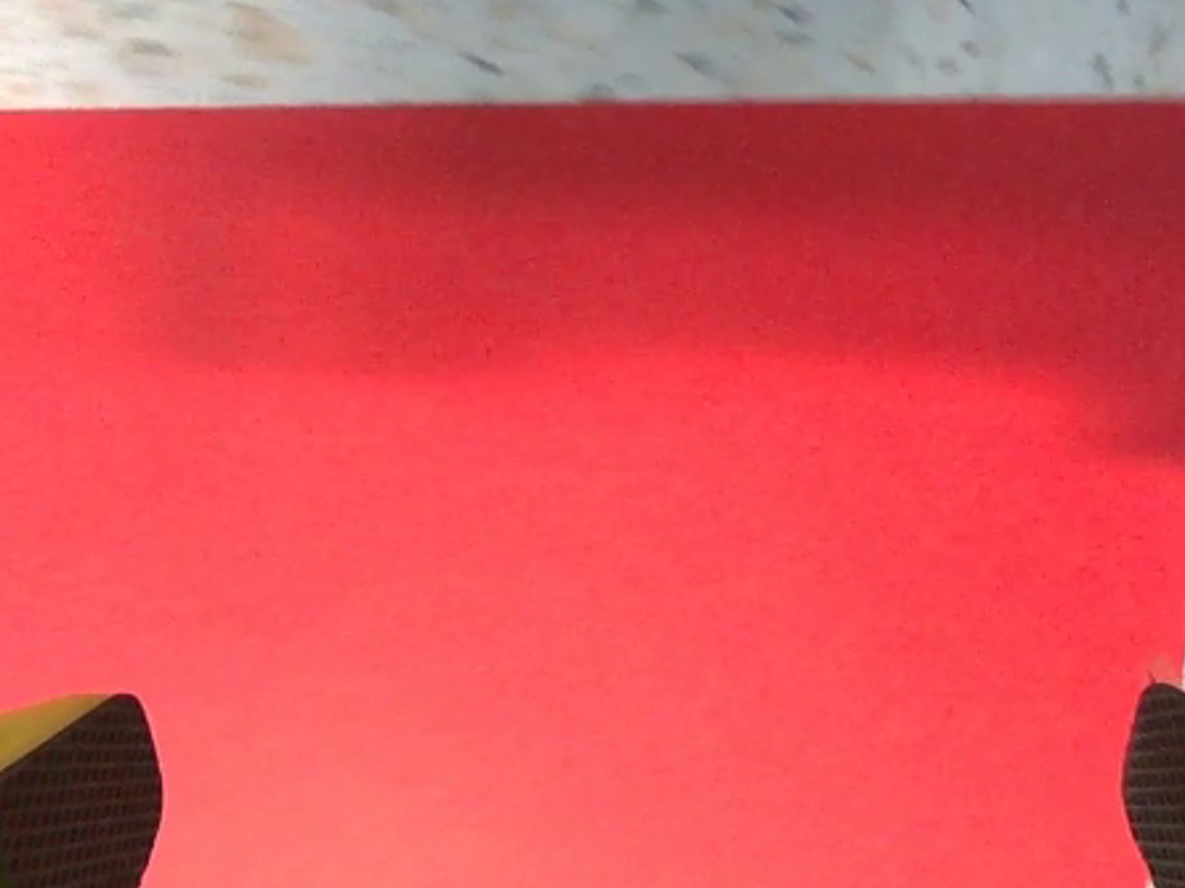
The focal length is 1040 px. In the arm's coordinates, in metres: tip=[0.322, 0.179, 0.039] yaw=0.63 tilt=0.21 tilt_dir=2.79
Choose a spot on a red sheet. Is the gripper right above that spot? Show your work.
Red sheet: pixel (628, 541)
Spot straight below the gripper: (678, 555)
Error right in the image ≈ -0.006 m
Error up in the image ≈ 0.002 m
Image right, in the arm's axes = (cos(yaw), sin(yaw)) = (cos(0.63), sin(0.63)) = (0.808, 0.589)
Image up, in the arm's axes = (-sin(yaw), cos(yaw)) = (-0.589, 0.808)
Move = error right × image right + error up × image up = -0.006 × (0.808, 0.589) + 0.002 × (-0.589, 0.808) = (-0.006, -0.002) m
Target = tip + move = (0.322, 0.179) + (-0.006, -0.002) = (0.316, 0.177) m
Distance to move = √((-0.006)² + (-0.002)²) = 0.006 m
Lined up (within 0.02 m)? 0.006 < 0.02, so yes
